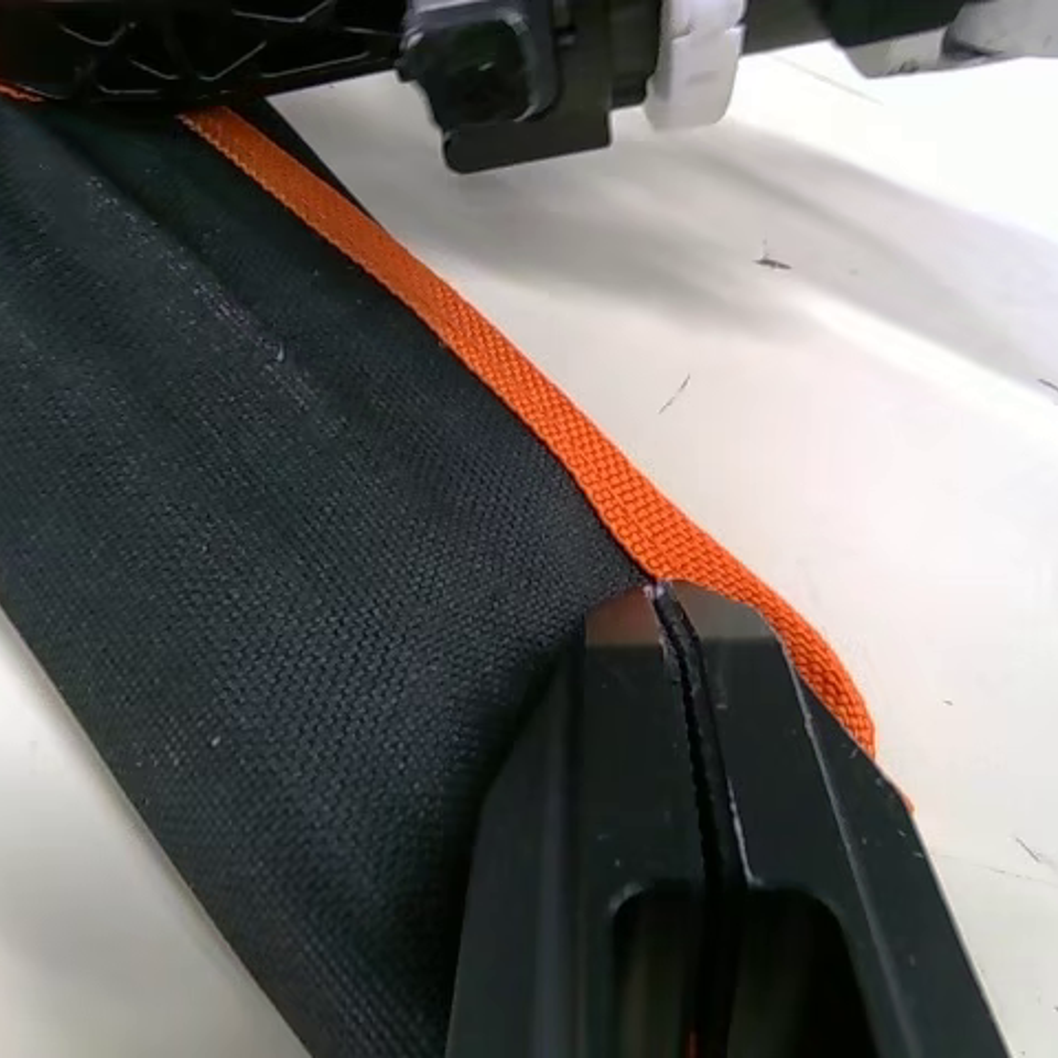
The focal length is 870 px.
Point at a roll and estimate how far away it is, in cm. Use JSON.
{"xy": [212, 488], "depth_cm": 9.7}
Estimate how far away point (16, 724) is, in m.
0.093
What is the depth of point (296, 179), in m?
0.138
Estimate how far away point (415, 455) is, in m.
0.106
